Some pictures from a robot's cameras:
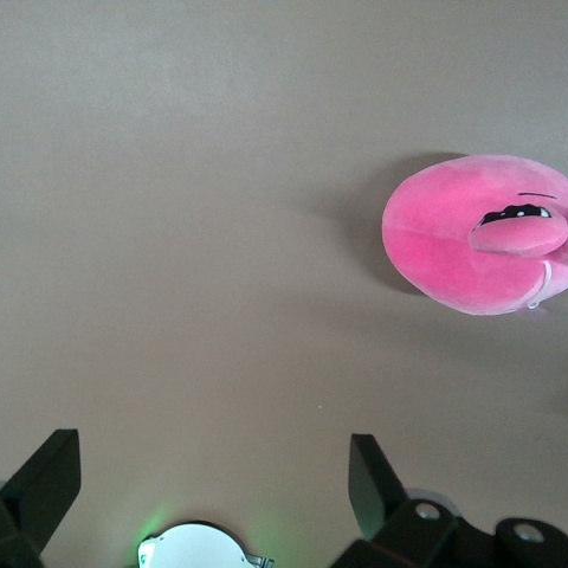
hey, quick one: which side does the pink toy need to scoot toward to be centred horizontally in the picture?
left
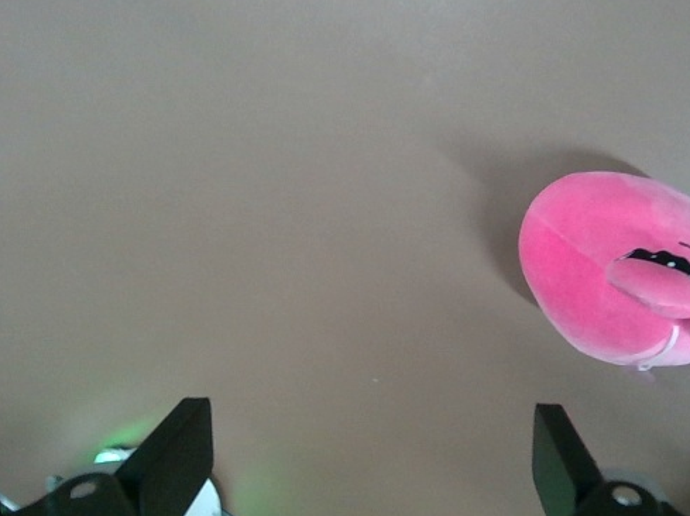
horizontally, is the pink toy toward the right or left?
right
